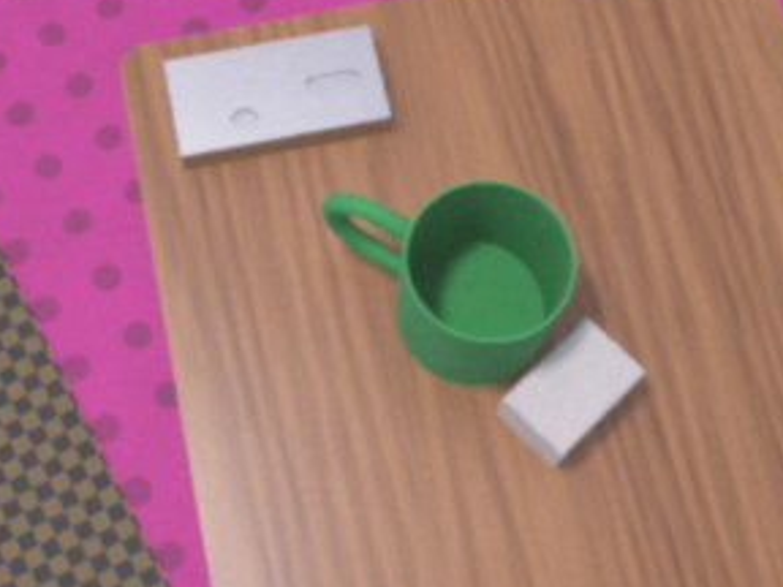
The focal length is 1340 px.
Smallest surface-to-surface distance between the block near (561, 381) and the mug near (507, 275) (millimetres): 5
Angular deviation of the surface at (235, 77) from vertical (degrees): 90
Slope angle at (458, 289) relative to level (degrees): 0
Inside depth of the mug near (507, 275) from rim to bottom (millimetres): 66
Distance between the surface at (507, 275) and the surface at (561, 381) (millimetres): 62
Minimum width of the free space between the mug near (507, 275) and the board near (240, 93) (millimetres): 48
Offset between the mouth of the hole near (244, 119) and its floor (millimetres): 5
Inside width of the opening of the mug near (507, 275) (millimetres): 67
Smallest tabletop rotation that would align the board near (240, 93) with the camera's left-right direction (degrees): 13
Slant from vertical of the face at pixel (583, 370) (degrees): 90
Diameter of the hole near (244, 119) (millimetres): 12
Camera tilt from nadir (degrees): 18
